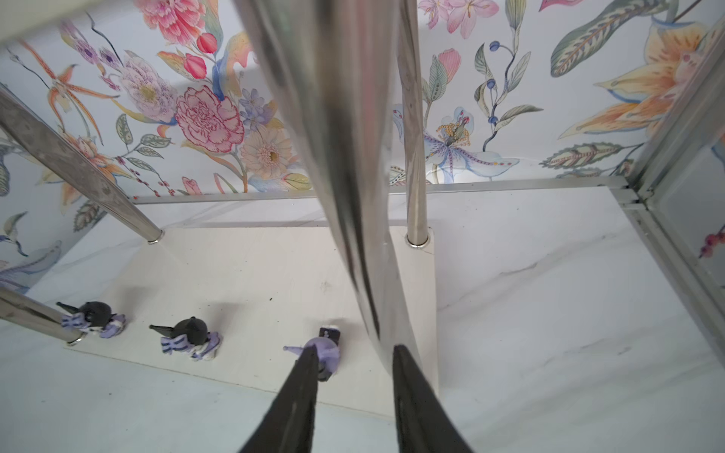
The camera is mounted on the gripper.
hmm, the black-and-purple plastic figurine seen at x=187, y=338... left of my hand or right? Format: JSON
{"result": "left"}
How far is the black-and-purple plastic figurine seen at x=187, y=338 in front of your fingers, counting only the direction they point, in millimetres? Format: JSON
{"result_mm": 119}
